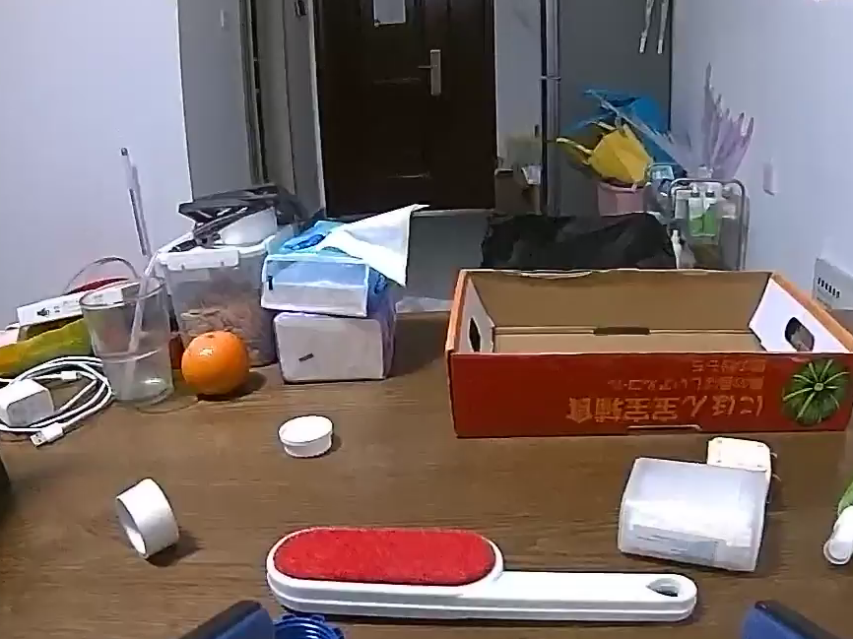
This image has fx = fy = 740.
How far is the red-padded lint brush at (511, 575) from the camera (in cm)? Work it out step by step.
Real size ≈ 23.0 cm
Endpoints: (267, 569), (692, 581)
Apparent size = √((692 − 267)² + (581 − 569)²) = 425 px
Depth = focal length × real size ÷ apparent size = 740 × 23.0 ÷ 425 = 40.0 cm
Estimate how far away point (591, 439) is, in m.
0.555
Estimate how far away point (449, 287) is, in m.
3.371
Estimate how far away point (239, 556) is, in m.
0.433
